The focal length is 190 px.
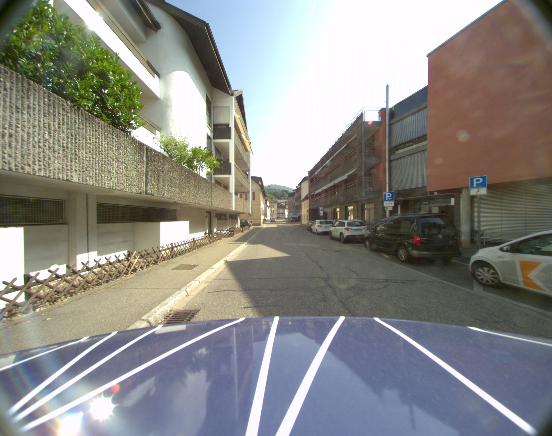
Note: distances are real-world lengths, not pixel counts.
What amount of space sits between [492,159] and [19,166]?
14.1 metres

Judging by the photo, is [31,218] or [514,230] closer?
[31,218]

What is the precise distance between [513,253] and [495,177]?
648 cm

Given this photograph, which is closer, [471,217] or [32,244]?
[32,244]

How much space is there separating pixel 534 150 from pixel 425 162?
20.4ft

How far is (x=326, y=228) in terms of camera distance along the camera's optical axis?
19.3m

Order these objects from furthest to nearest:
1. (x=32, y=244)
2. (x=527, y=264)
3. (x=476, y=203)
1. (x=476, y=203)
2. (x=32, y=244)
3. (x=527, y=264)

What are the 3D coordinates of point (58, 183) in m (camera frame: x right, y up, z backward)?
(-3.50, 0.59, -3.10)

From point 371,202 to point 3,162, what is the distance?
19.5 metres

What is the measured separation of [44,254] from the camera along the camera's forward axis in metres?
4.36

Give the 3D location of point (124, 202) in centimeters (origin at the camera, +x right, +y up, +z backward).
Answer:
(-483, 55, -614)

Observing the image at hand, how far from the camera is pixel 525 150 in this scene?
7.49 meters

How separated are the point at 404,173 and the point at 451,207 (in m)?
3.77

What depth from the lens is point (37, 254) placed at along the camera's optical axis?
425 centimetres

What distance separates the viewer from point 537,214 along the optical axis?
8.87m

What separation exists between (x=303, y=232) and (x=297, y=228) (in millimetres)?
7922

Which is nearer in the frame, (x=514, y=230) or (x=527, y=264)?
(x=527, y=264)

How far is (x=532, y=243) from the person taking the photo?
3.82 meters

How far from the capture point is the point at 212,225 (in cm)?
1500

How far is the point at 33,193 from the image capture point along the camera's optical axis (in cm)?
374

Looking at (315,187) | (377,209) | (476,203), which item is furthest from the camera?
(315,187)

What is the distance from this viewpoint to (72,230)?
4.78 m

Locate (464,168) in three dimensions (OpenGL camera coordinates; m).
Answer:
(8.95, 2.48, -9.27)
